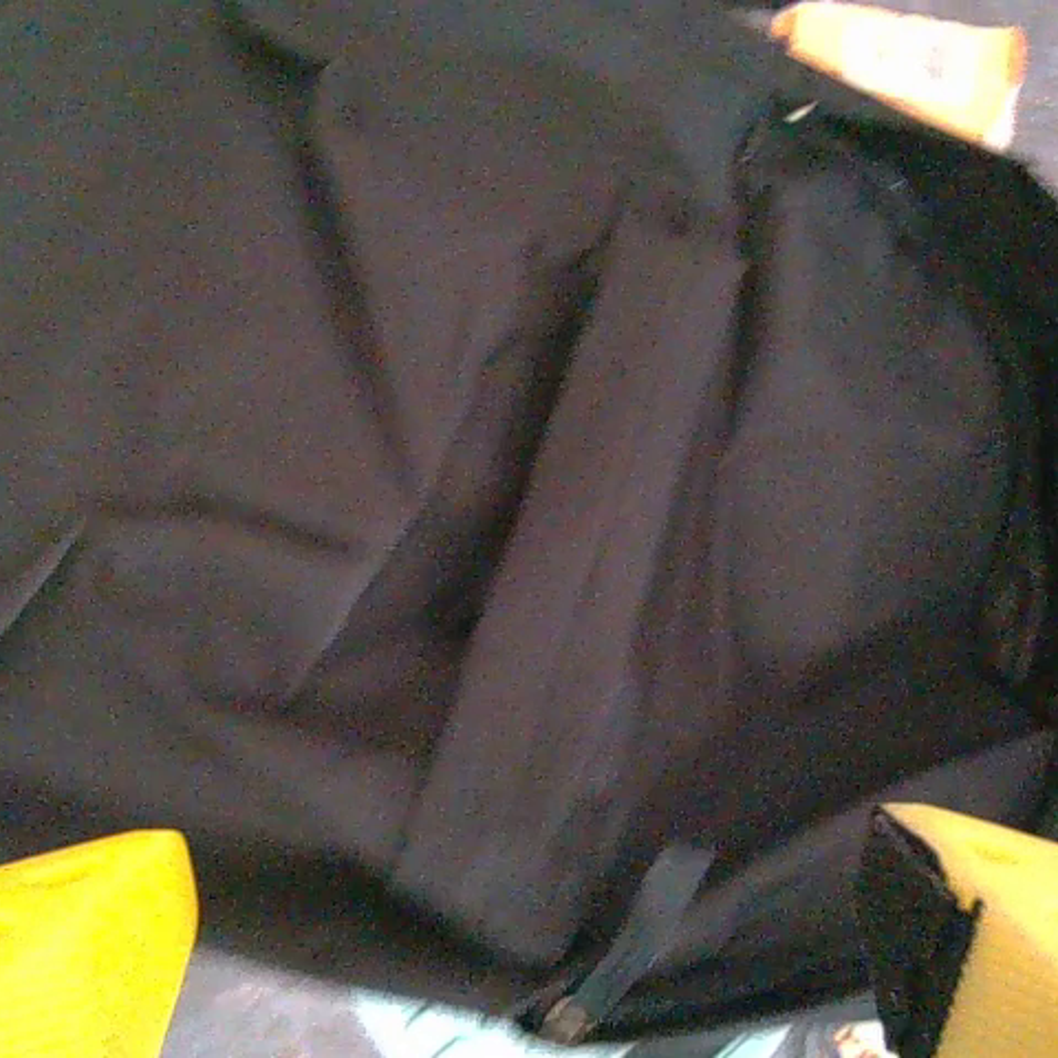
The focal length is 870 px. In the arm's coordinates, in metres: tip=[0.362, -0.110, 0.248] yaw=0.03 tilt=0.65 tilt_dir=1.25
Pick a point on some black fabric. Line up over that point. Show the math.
Black fabric: at (481, 441)
Where the gripper would land: (408, 754)
Offset right in the image ≈ 0.022 m
Offset up in the image ≈ 0.082 m
Image right, in the arm's axes = (cos(yaw), sin(yaw)) = (cos(0.03), sin(0.03)) = (1.000, 0.030)
Image up, in the arm's axes = (-sin(yaw), cos(yaw)) = (-0.030, 1.000)
Move = offset right * image right + offset up * image up = 0.022 * (1.000, 0.030) + 0.082 * (-0.030, 1.000) = (0.020, 0.083) m
Goal = tip + move = (0.362, -0.110) + (0.020, 0.083) = (0.382, -0.027) m
Length of the move = sqrt(0.020^2 + 0.083^2) = 0.085 m
Lined up before the move (within 0.02 m)? 0.085 >= 0.02, so no
